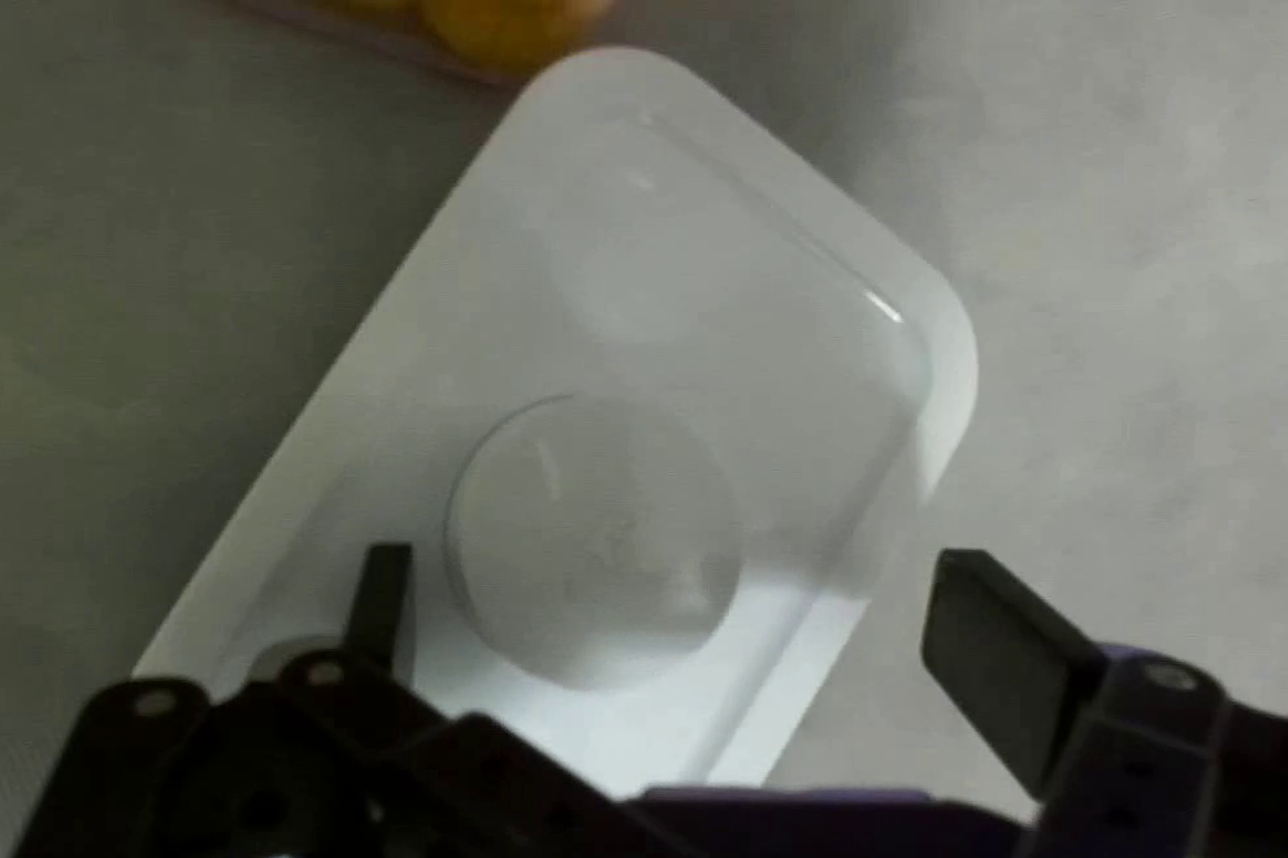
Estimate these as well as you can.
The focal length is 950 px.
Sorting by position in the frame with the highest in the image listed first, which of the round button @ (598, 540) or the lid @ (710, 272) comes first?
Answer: the lid
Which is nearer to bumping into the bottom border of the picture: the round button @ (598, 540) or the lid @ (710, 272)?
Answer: the round button
